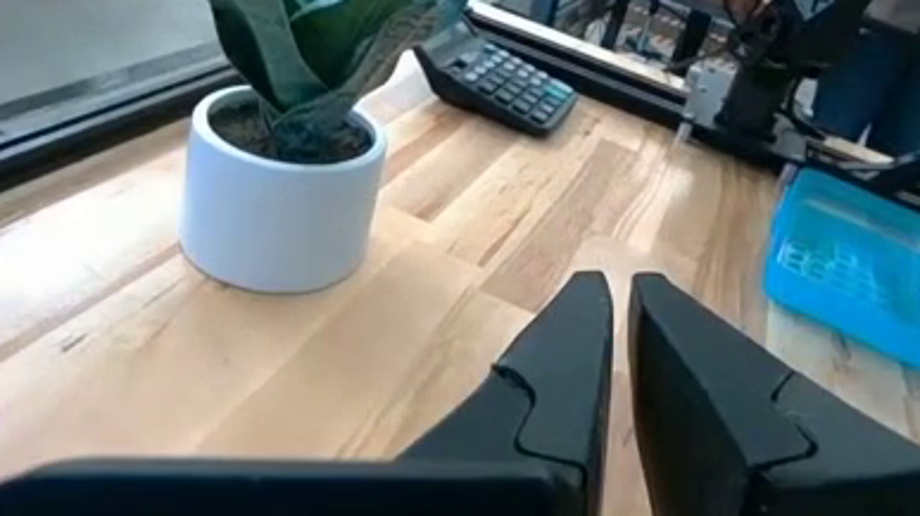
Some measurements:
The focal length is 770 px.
1. For alignment with the plant pot at [274, 215], is a left correction of the hand required?
a. Yes
b. No
a.
2. How much further along its pointing direction must the tool tip go to reach the level of the plant pot at [274, 215]?
a. 9.7 inches
b. 6.9 inches
c. 4.9 inches
a.
